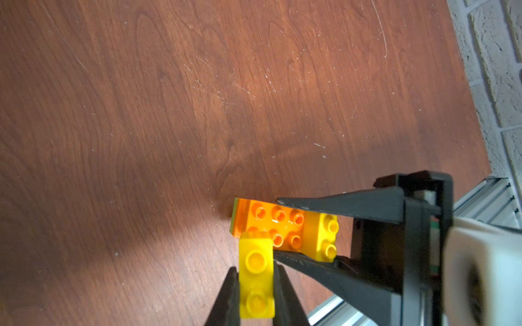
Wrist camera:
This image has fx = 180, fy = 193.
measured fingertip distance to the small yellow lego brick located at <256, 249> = 1.0 inches
